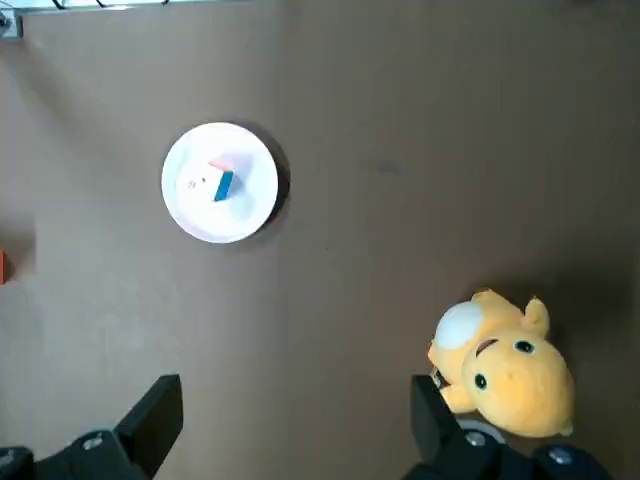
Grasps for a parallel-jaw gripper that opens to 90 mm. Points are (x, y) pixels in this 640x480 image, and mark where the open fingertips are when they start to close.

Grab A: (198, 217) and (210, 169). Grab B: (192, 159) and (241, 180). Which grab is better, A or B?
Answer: B

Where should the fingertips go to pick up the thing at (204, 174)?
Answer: [[208, 203], [220, 161]]

